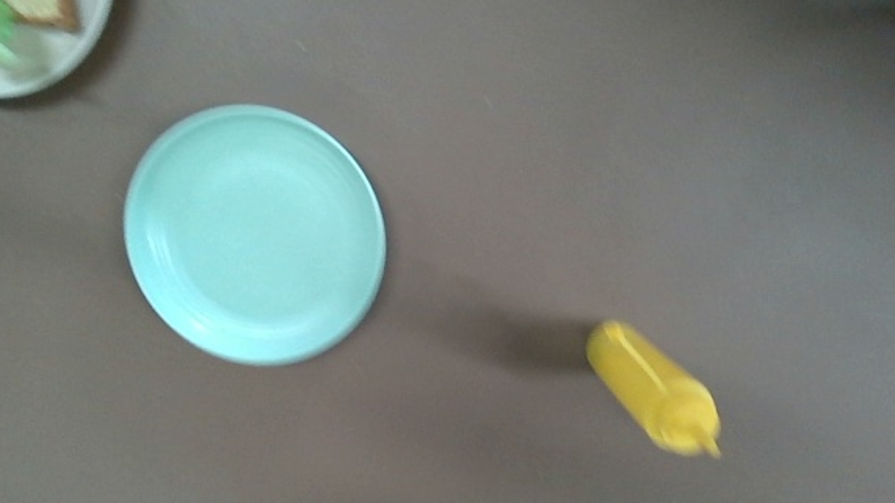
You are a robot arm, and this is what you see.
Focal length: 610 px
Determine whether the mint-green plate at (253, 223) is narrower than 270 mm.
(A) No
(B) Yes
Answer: B
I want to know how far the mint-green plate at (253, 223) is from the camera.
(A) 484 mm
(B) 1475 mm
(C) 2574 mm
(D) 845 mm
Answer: A
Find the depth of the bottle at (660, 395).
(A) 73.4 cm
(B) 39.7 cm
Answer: B
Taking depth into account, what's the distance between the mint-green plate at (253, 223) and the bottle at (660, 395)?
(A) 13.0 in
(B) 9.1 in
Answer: A
